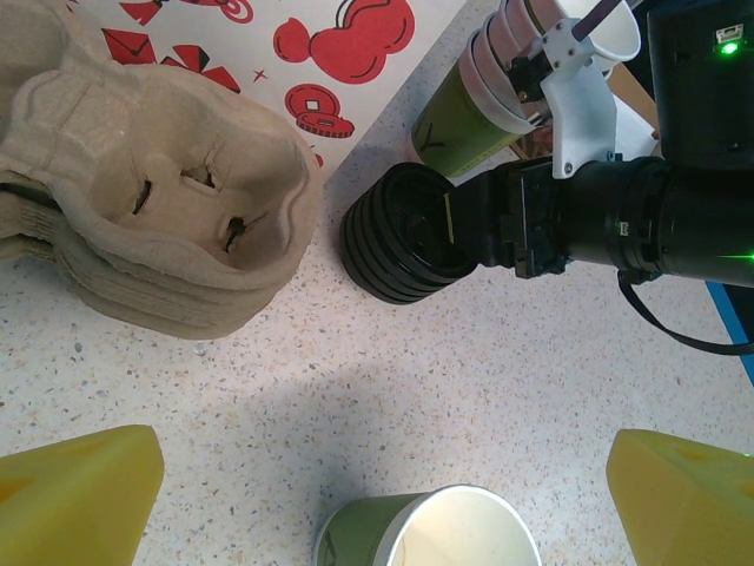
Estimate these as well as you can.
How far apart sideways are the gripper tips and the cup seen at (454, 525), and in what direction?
It comes to 0.038 m to the right.
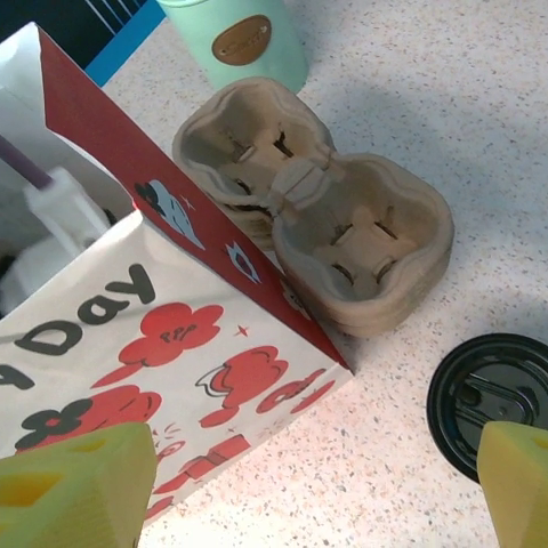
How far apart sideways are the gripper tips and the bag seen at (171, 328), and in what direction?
It comes to 0.050 m to the left.
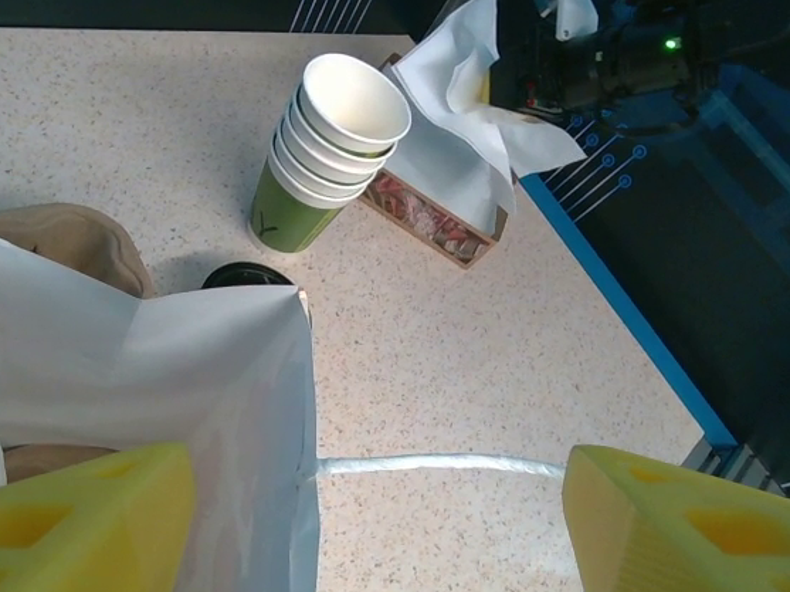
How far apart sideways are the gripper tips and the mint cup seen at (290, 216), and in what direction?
It comes to 0.075 m to the left.
